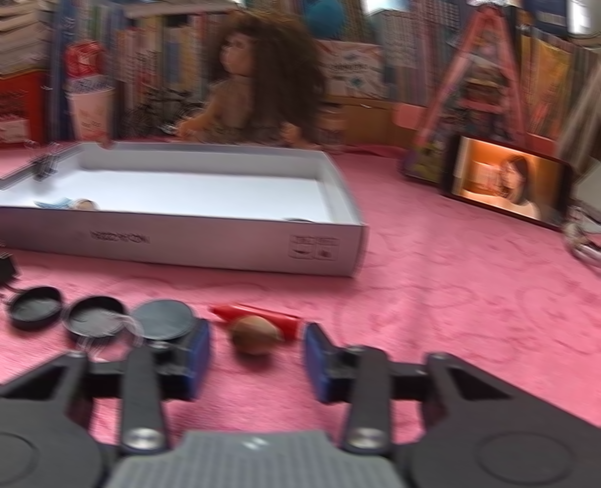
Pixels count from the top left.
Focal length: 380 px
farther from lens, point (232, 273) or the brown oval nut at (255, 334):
Point (232, 273).
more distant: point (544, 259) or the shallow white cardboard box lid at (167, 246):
Point (544, 259).
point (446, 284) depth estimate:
0.244 meters.
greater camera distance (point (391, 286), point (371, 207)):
Point (371, 207).
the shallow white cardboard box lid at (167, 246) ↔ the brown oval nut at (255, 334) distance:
0.096 meters.
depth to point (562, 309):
0.219 meters.
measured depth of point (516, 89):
0.382 meters.
